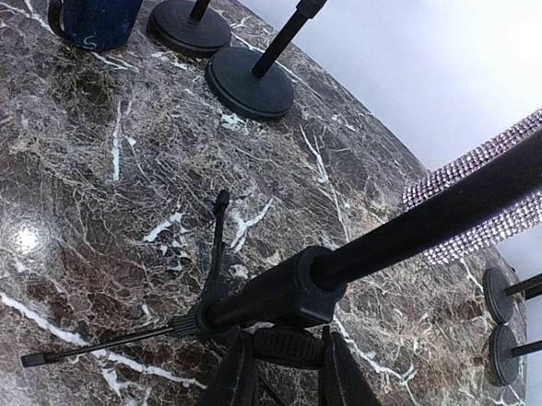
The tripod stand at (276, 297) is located 0.8 in from the end effector's fingertips.
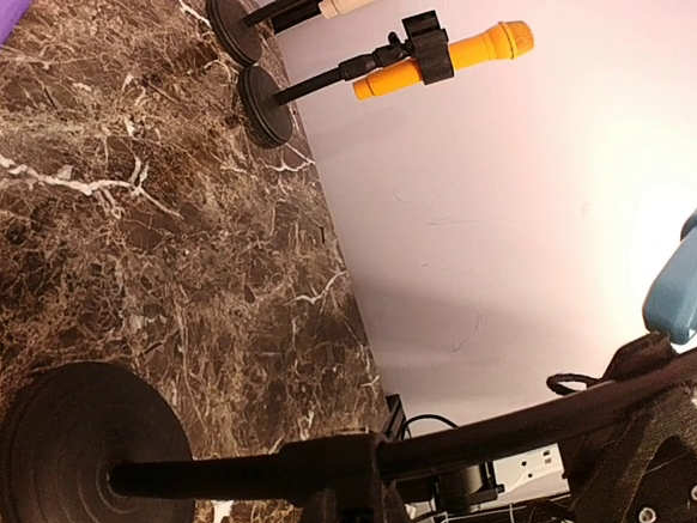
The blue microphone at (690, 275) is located 4.5 in from the end effector's fingertips.
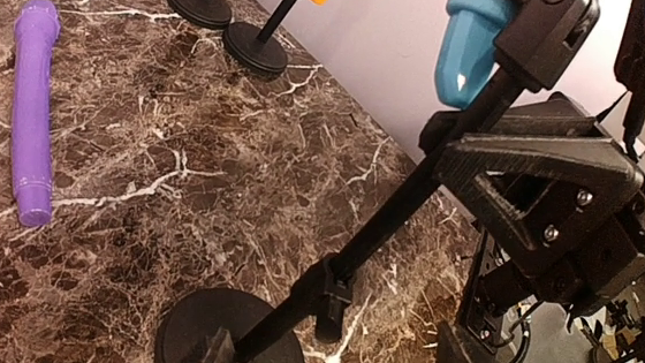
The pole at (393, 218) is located 2.8 in from the end effector's fingertips.
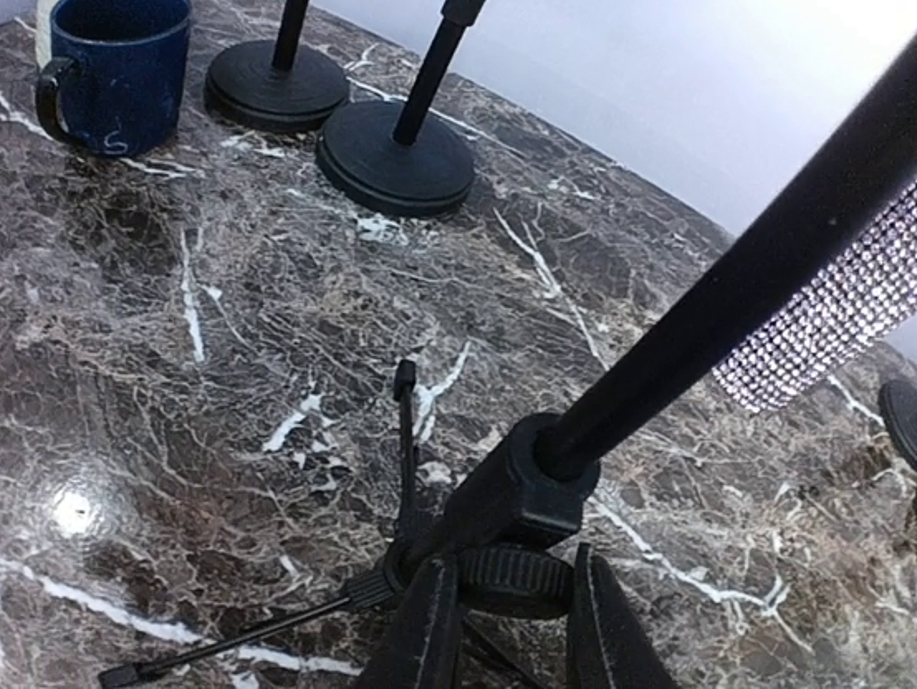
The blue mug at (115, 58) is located 11.9 in from the end effector's fingertips.
